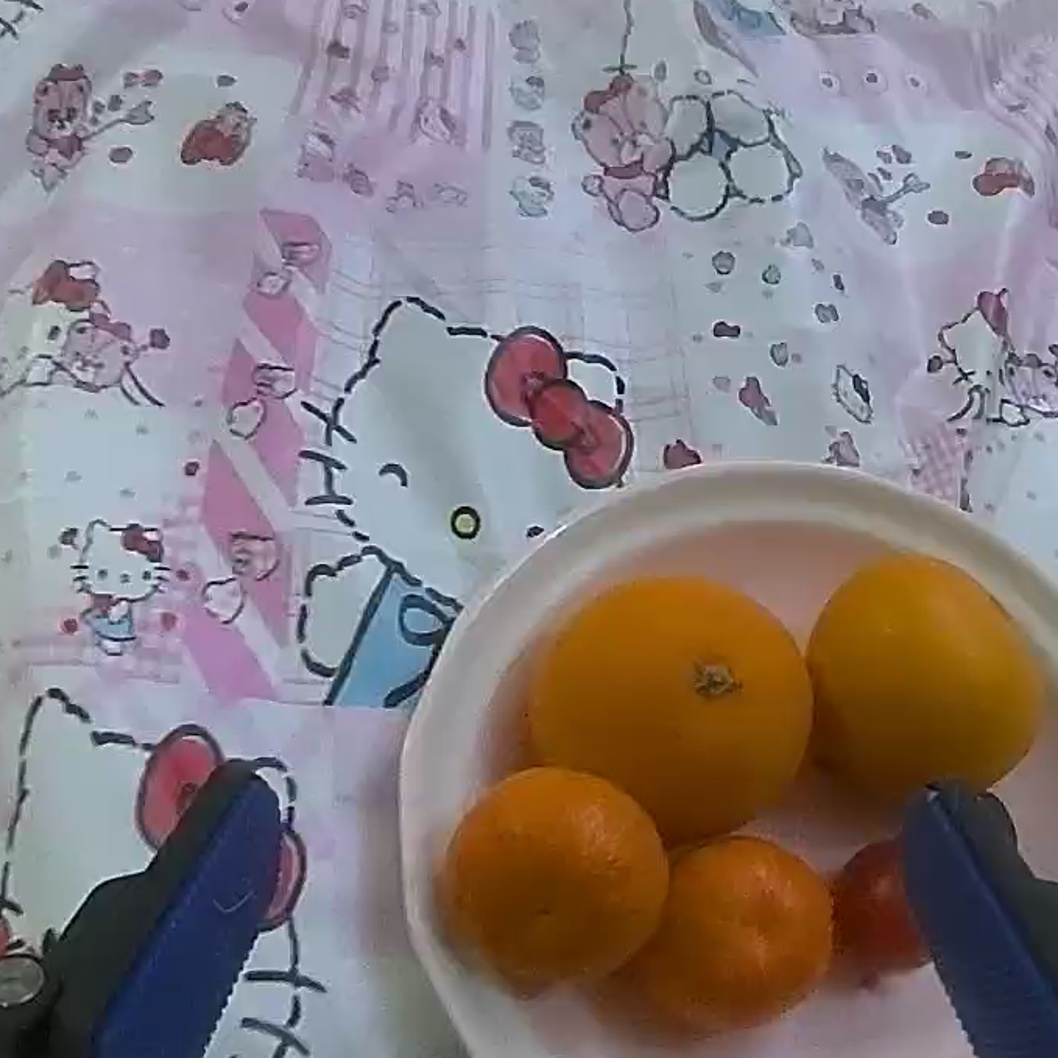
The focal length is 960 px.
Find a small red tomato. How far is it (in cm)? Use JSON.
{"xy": [871, 909], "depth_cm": 20.3}
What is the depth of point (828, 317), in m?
0.303
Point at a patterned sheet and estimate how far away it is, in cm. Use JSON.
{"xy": [412, 156], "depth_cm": 33.0}
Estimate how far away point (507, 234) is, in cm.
32.0
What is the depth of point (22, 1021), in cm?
6.6
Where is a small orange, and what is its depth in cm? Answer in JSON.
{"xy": [672, 691], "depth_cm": 19.5}
